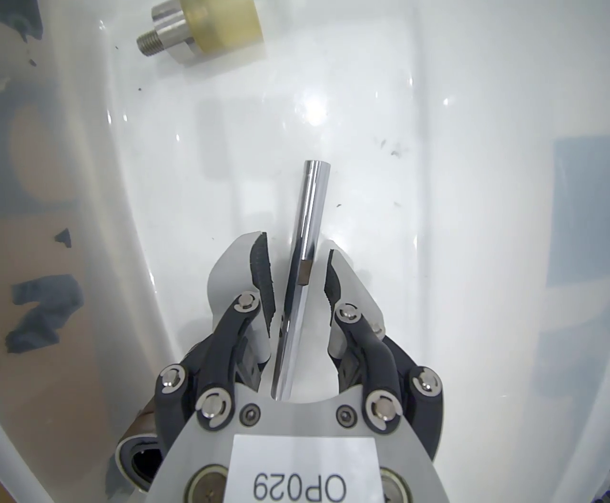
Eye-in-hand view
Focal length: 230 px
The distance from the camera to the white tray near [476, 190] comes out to 125 millimetres.
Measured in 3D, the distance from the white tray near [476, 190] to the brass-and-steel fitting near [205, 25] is 162 millimetres.
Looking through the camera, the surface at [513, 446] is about 169 millimetres away.
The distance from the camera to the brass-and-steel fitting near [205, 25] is 97 millimetres.
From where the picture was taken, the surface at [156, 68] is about 119 millimetres away.
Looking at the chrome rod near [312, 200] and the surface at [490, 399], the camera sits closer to the chrome rod near [312, 200].
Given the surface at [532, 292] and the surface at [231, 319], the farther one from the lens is the surface at [532, 292].
